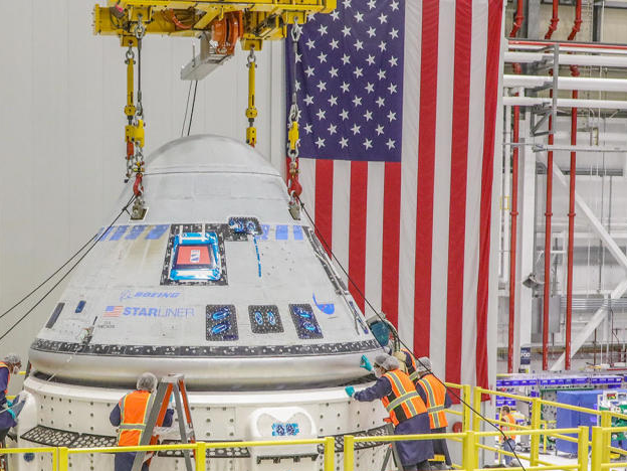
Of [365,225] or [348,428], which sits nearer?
[348,428]

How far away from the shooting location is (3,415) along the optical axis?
9184 millimetres

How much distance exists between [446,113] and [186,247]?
6.85 meters

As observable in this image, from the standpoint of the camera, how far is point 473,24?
15.3 metres

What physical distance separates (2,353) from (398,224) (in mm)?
6092

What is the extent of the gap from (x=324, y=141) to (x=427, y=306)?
117 inches

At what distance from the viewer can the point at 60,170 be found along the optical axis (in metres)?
13.5

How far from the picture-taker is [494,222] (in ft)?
49.9

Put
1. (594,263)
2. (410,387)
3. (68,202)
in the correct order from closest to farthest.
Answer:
1. (410,387)
2. (68,202)
3. (594,263)

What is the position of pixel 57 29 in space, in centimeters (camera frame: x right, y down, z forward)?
(-354, -284, 1354)

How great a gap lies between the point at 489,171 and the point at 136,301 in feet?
25.5

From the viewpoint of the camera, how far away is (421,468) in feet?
29.4

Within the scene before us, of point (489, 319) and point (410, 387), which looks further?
point (489, 319)

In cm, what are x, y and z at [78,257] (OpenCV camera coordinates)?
(-330, 30, 1365)

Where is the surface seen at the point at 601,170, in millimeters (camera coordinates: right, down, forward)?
(8325, -1864, 28997)

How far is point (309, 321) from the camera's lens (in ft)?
30.7

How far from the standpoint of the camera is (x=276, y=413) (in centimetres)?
849

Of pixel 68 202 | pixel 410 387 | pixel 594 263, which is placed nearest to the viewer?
pixel 410 387

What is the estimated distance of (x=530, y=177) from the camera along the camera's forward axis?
27.3m

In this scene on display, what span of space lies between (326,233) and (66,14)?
483cm

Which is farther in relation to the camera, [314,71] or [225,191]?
[314,71]

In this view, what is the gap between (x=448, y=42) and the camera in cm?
1521

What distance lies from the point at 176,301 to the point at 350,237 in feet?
19.6
